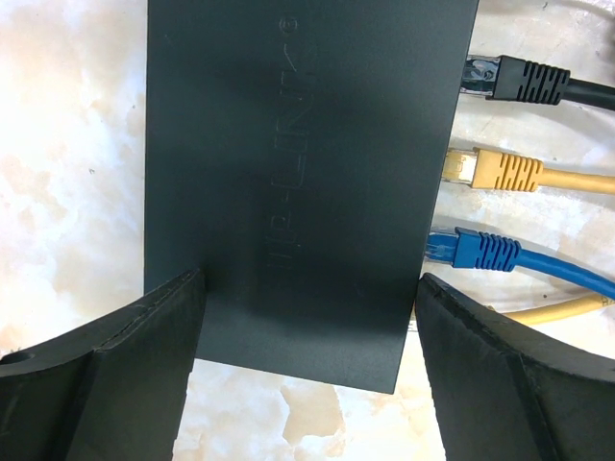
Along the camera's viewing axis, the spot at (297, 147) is 0.135 m out.
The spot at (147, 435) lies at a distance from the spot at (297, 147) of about 0.092 m.
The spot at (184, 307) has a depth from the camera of 0.127 m.
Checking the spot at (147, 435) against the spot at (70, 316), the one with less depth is the spot at (147, 435).
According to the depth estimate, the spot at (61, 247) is 0.185 m from the camera.
